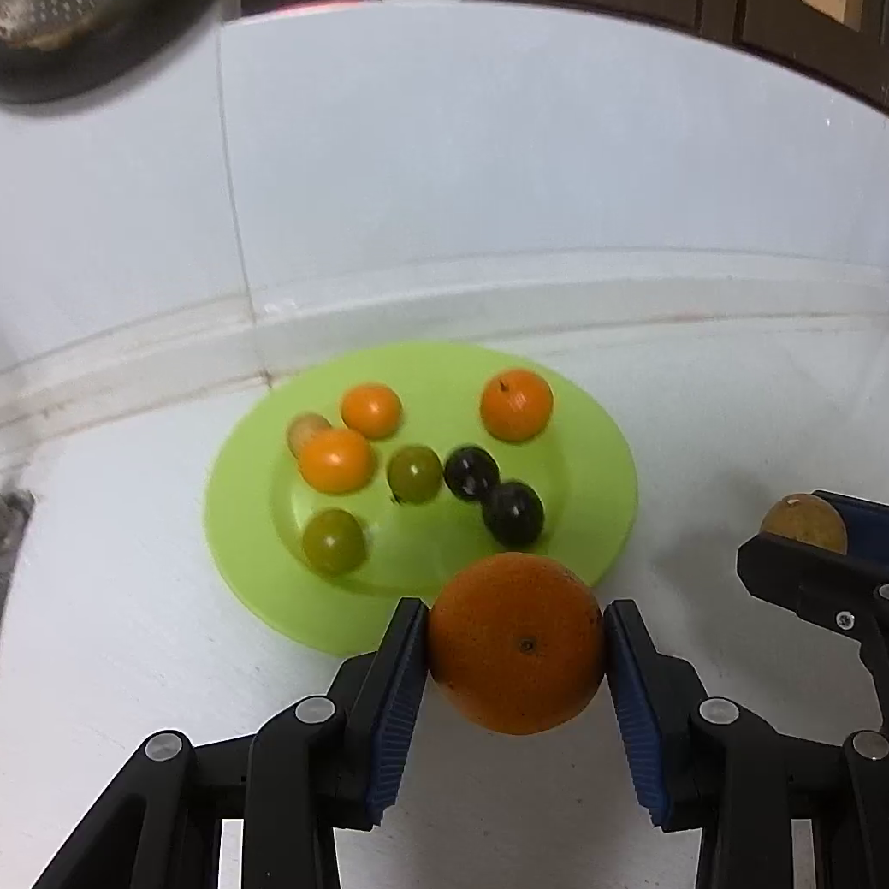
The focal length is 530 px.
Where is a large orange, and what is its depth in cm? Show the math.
Position in the image: (514, 630)
Edges: (427, 643), (603, 643)
Size in pixels = 603 - 427 = 176 px
Actual size ~ 3.7 cm
Distance = focal length * actual size / size in pixels = 530 * 3.7 / 176 = 11.1 cm
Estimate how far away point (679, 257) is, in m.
0.402
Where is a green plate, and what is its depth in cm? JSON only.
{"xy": [581, 467], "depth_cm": 27.0}
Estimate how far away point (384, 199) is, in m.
0.296
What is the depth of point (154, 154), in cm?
21.3
